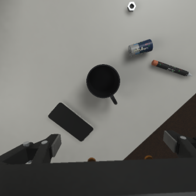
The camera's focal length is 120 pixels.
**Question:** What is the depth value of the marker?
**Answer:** The z-distance from the camera to the marker is 37.3 centimetres.

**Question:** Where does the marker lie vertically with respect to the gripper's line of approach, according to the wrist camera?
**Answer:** The gripper's vertical error to the marker, expressed in its own frame, is 6.5 centimetres up.

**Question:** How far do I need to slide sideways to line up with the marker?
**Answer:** The arm's lateral step to align the jaws with the marker is 19.7 centimetres to the right.

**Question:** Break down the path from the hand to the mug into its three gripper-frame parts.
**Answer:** Using the gripper's own axes, the move from the fingertips to the mug is 0.5 centimetres to the left, 2.5 centimetres up and 27.1 centimetres forward.

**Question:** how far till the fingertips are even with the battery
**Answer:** Counting only the direction the gripper points, the battery is ahead of the jaw tips by 24.7 centimetres.

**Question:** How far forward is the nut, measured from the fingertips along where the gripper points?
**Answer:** Looking down the gripper's axis, the fingertips are behind the nut by 27.6 centimetres.

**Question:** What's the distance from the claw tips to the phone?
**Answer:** Distance from the fingertips to the phone: 30.2 centimetres.

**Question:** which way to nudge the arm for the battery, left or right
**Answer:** From the hand's current position, the battery is to the right.

